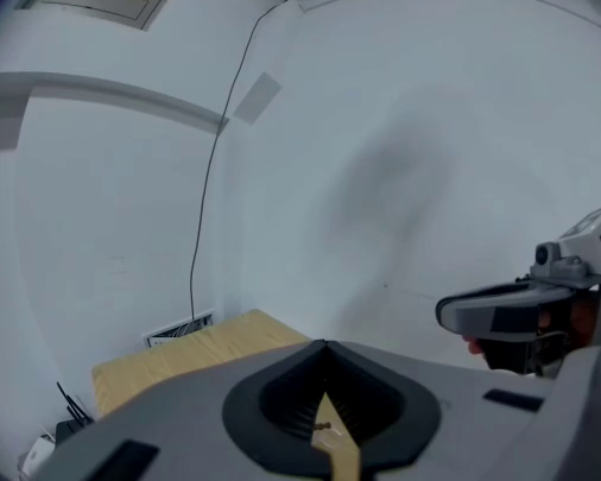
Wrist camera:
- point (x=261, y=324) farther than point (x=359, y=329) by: 0.160m.
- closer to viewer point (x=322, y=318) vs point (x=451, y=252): Point (x=451, y=252).
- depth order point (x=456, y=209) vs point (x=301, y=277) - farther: Point (x=301, y=277).
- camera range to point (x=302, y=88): 0.556m.
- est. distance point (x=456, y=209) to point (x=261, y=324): 0.725m.
